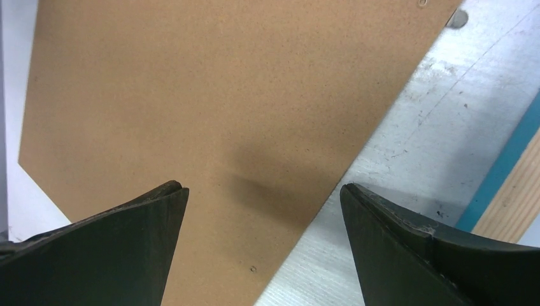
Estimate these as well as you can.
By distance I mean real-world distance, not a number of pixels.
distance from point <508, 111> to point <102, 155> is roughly 28.0 centimetres
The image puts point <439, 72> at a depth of 12.6 centimetres.
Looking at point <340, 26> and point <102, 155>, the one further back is point <102, 155>.
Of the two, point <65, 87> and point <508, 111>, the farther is point <65, 87>.
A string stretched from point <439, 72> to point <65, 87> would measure 29.7 centimetres.
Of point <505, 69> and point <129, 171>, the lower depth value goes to point <505, 69>.
